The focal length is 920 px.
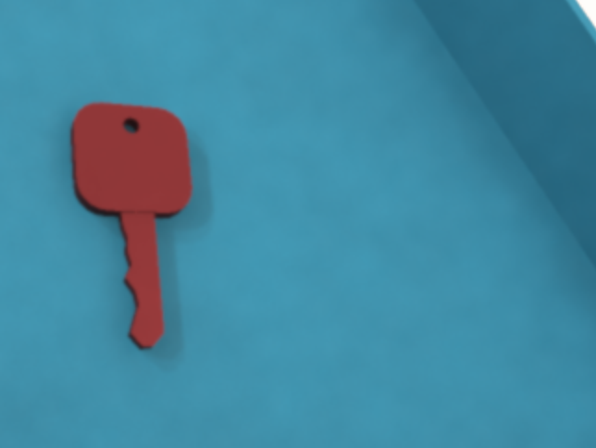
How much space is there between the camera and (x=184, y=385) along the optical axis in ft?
0.659

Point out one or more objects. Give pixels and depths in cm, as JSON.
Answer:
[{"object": "tray", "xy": [328, 273], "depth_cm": 22.8}, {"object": "key", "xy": [134, 191], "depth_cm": 20.9}]

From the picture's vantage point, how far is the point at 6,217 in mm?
198

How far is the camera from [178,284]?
0.687 ft

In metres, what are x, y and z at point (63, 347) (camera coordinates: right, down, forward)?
(-0.050, 0.026, 0.193)

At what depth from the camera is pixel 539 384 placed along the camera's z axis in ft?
0.796

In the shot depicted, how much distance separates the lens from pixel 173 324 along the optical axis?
0.673 feet

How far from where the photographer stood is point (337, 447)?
0.211m

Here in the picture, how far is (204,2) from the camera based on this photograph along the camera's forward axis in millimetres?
243

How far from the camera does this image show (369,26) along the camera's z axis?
264mm
